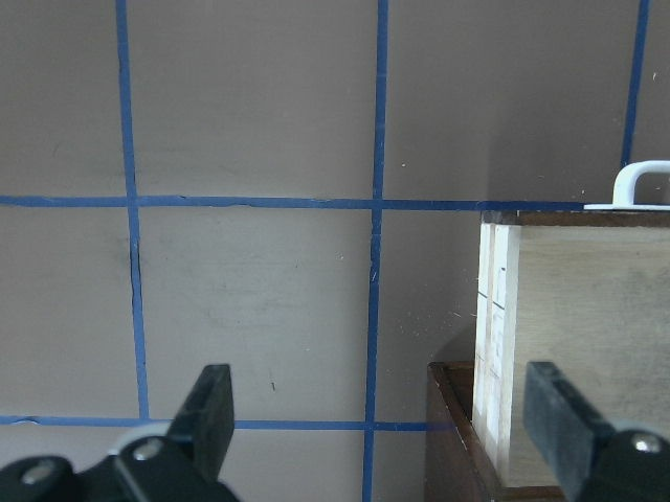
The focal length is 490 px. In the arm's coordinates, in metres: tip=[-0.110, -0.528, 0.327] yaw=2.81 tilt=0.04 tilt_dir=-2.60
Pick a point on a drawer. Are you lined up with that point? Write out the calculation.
Drawer: pixel (586, 346)
Going straight down, the gripper lands at: (354, 231)
Error right in the picture ≈ 0.174 m
Error up in the picture ≈ -0.075 m
Picture right, in the arm's axes = (cos(yaw), sin(yaw)) = (cos(2.81), sin(2.81)) = (-0.946, 0.326)
Picture up, in the arm's axes = (-sin(yaw), cos(yaw)) = (-0.326, -0.946)
Move = error right · picture right + error up · picture up = 0.174 · (-0.946, 0.326) + (-0.075) · (-0.326, -0.946) = (-0.140, 0.128) m
New position = tip + move = (-0.110, -0.528) + (-0.140, 0.128) = (-0.250, -0.400) m
Distance to move = √((-0.140)² + 0.128²) = 0.190 m
Lined up (within 0.02 m)? 0.190 ≥ 0.02, so no
